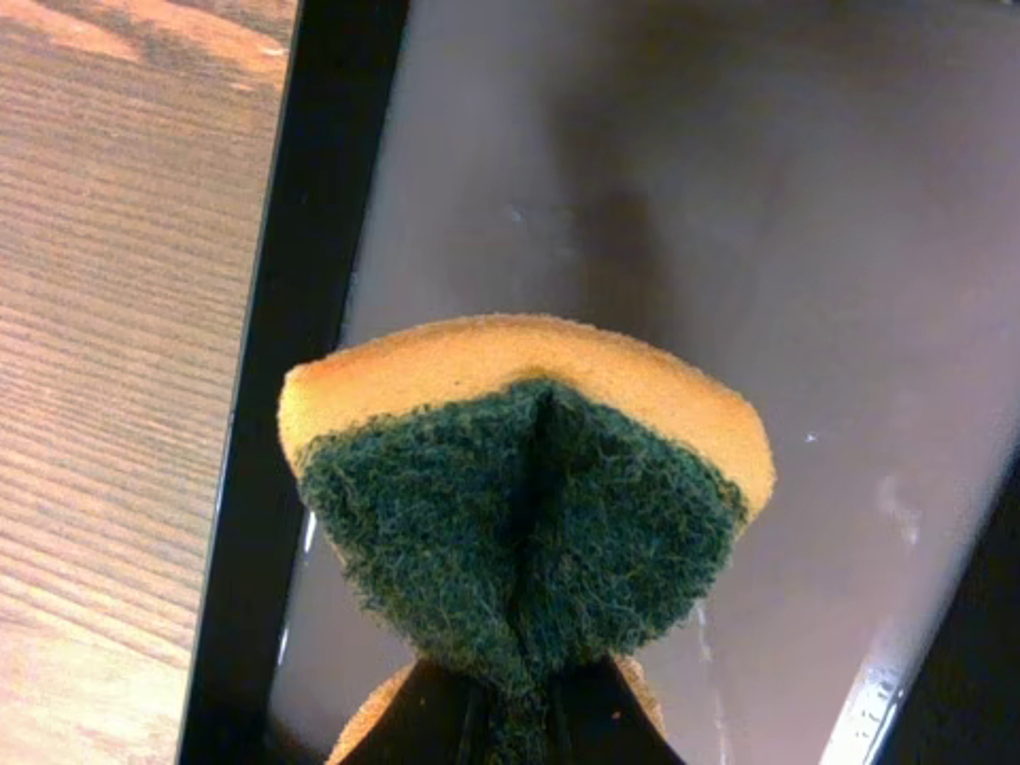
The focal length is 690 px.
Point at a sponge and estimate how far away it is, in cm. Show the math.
Location: (534, 466)
Endpoints: (411, 330), (663, 632)
Size in pixels = √((663 − 411)² + (632 − 330)²) = 393 px
Physical size ≈ 4.5 cm
Depth = focal length × physical size ÷ size in pixels = 690 × 4.5 ÷ 393 = 7.9 cm
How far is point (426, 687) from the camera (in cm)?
6.6
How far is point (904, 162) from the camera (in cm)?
15.8
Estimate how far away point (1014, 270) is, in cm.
16.0
